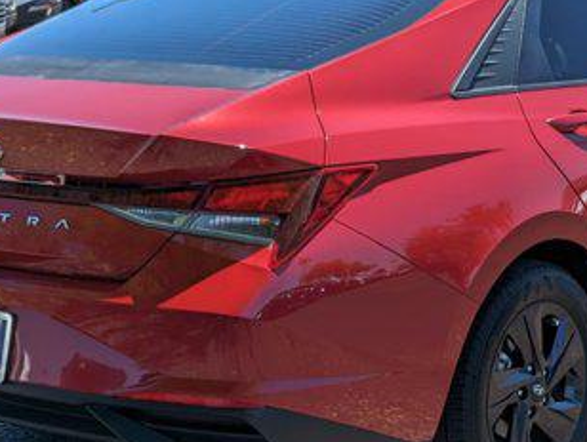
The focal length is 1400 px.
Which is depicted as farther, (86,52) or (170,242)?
(86,52)

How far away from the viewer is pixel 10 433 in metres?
4.58

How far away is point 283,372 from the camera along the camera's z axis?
3.22 meters

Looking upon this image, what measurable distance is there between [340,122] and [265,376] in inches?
25.1

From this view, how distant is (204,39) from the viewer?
3.83m

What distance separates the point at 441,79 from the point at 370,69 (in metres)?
0.23

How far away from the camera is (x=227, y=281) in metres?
3.18

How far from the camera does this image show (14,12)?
58.7 ft

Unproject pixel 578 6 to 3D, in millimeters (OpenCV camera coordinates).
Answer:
(859, -647, 4200)

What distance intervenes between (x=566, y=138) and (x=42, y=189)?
4.77 feet

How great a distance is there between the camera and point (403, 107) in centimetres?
354

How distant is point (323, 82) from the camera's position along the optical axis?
3447 mm

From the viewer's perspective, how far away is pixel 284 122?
3282 mm

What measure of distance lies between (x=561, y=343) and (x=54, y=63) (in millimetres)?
1580

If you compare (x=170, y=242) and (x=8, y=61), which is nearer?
(x=170, y=242)

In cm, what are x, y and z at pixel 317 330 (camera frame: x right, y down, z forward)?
(6, 25, 323)

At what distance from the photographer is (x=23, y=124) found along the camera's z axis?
3.37m

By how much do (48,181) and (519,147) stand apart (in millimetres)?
1235

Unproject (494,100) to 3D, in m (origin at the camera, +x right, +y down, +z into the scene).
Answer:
(0.54, -0.33, 3.75)

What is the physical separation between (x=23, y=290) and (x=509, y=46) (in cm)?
150

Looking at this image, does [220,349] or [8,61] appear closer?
[220,349]
